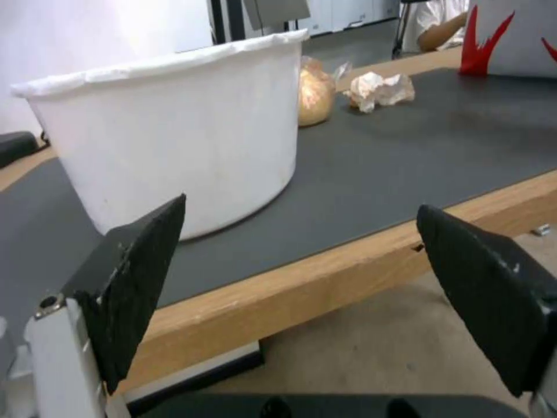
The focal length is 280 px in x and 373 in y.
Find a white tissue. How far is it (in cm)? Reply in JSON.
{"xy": [370, 90], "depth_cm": 37.9}
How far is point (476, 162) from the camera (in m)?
0.23
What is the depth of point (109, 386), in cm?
7.6
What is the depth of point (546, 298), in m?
0.07
